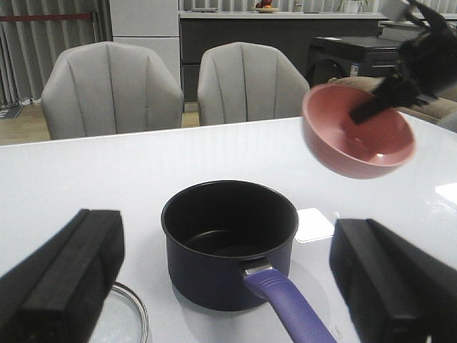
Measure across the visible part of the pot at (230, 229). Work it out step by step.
True size ~ 14.0 cm
Edges: (177, 290), (290, 256)
Apparent size = sqrt((290 - 177)**2 + (290 - 256)**2) = 118 px
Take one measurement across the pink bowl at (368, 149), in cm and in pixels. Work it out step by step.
True size ~ 12.7 cm
Edges: (302, 107), (408, 160)
Apparent size = sqrt((408 - 302)**2 + (160 - 107)**2) = 119 px
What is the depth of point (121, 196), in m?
0.64
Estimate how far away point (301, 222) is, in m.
0.57
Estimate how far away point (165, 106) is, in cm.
131.4
